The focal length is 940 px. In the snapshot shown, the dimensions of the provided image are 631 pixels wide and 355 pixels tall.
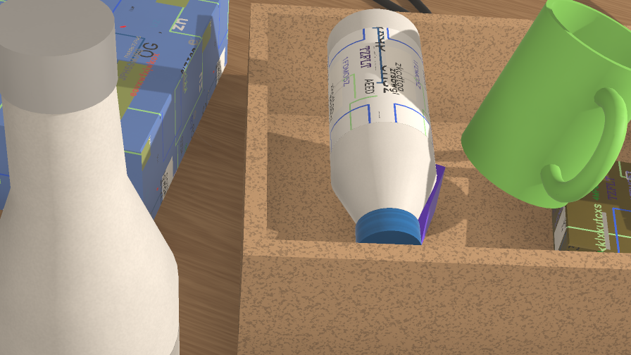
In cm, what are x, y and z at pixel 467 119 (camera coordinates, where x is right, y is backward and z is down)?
(9.6, -59.0, -3.7)

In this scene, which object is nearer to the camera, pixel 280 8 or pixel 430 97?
pixel 280 8

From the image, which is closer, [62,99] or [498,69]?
[62,99]

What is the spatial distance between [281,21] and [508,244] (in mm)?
179

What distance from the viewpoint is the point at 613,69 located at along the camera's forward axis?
434 mm

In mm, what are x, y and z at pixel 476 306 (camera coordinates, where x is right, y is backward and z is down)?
(72, -418, 57)

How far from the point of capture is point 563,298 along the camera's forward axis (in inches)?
16.38

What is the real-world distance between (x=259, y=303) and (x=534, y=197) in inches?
6.19

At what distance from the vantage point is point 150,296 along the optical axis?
0.907ft

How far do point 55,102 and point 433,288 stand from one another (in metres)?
0.225

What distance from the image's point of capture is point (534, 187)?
473mm

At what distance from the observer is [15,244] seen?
260mm

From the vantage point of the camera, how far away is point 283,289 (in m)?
0.406

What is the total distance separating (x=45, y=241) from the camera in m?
0.255

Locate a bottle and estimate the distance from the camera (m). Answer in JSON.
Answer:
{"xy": [379, 125], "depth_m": 0.444}

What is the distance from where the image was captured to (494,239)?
51.5 cm

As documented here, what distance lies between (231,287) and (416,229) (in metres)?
0.107

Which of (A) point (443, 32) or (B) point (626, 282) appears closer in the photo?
(B) point (626, 282)

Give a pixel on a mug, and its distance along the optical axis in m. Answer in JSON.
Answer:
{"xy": [555, 108], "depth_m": 0.450}
